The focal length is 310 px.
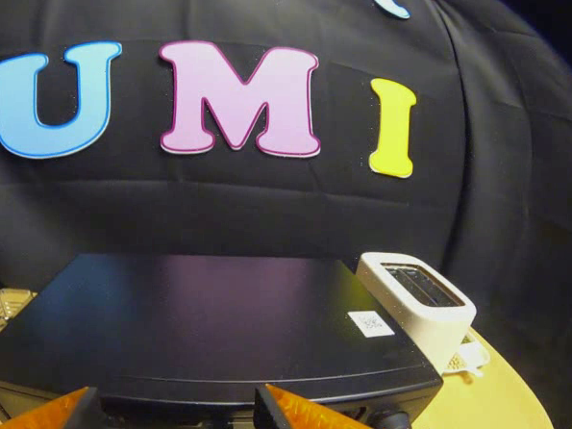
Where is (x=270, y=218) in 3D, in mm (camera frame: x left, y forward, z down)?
(35, 720, 11)

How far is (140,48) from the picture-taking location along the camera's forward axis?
0.554 meters

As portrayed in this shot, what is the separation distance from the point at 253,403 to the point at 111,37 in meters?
0.771

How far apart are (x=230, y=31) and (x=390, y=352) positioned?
0.742 m

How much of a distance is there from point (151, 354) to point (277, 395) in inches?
3.36

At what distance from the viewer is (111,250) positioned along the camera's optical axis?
61.4 cm

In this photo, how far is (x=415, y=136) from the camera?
82.7 cm

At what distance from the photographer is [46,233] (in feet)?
1.806

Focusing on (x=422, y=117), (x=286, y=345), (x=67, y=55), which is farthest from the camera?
(x=422, y=117)

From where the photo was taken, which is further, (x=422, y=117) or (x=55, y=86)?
(x=422, y=117)

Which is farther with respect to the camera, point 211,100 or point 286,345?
point 211,100

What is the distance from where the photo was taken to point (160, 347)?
16.4cm

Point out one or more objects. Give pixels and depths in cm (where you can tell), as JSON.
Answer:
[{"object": "glass", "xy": [12, 302]}, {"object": "black toaster oven", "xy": [195, 320], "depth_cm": 20.1}, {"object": "control knob", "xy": [396, 423], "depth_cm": 15.4}, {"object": "white pop-up toaster", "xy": [414, 299], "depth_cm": 36.3}]

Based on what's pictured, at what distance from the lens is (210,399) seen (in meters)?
0.129

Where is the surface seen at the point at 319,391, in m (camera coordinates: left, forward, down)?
(-0.026, 0.147, 0.107)

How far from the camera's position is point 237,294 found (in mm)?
247

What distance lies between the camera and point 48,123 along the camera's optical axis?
51.4cm

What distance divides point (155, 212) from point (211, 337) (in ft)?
1.691
